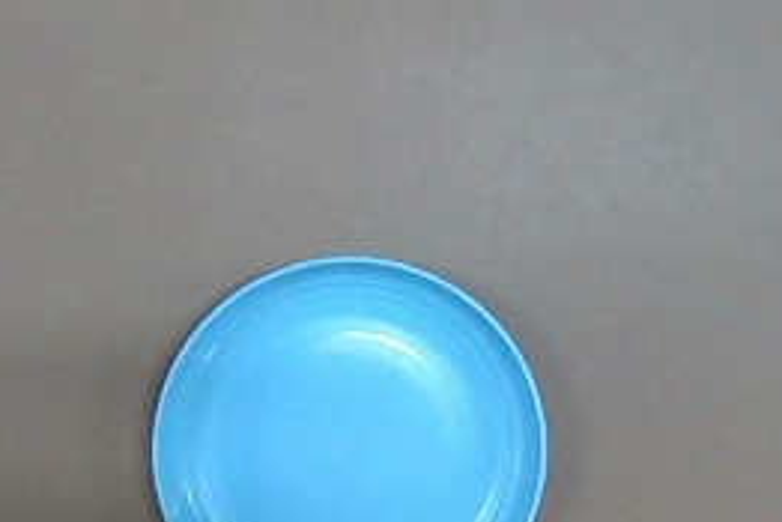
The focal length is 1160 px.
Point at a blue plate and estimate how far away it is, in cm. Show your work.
Position in the image: (350, 428)
Opposite edges: (153, 450), (544, 450)
Size in pixels = 544 - 153 = 391 px
Real size ≈ 19.6 cm
Depth = focal length * real size / size in pixels = 1160 * 19.6 / 391 = 58.1 cm
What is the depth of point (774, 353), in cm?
60.2
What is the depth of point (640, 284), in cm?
59.7
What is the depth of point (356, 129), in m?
0.588
